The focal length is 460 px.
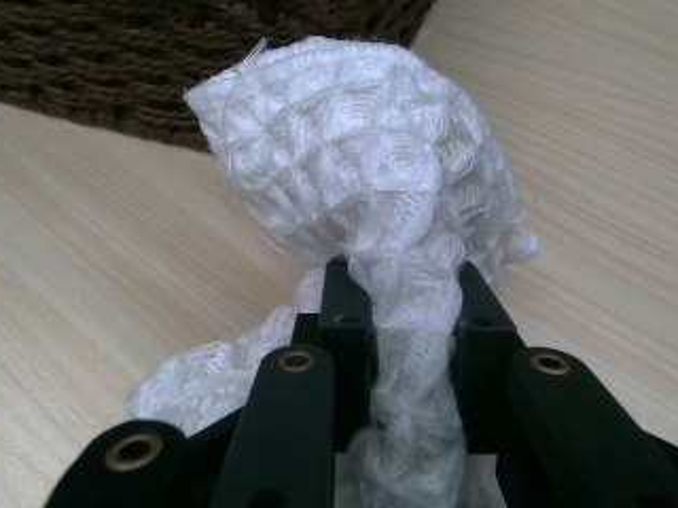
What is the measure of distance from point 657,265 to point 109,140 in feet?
0.79

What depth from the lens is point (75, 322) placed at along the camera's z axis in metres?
0.16

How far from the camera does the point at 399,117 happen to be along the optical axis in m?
0.09

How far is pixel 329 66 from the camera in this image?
0.10 meters

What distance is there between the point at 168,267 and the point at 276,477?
0.452ft

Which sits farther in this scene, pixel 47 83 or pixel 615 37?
pixel 615 37

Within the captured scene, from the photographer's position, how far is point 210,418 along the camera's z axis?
0.09m

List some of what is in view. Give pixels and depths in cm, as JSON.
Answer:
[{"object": "cloth", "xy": [369, 180], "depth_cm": 8.6}]

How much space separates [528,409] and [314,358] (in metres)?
0.03

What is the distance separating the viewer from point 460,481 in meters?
0.08

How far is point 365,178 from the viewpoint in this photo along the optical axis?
0.284ft

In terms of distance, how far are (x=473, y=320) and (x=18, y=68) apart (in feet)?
0.72

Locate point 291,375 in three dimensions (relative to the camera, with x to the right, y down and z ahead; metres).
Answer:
(-0.007, 0.018, 0.067)

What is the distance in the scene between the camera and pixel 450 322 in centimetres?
7.9

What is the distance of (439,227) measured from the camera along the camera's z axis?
0.281ft

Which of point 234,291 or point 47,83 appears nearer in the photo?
point 234,291

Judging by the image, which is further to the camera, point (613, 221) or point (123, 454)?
point (613, 221)

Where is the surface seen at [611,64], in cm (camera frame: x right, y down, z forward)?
(15.5, -10.8, 25.6)
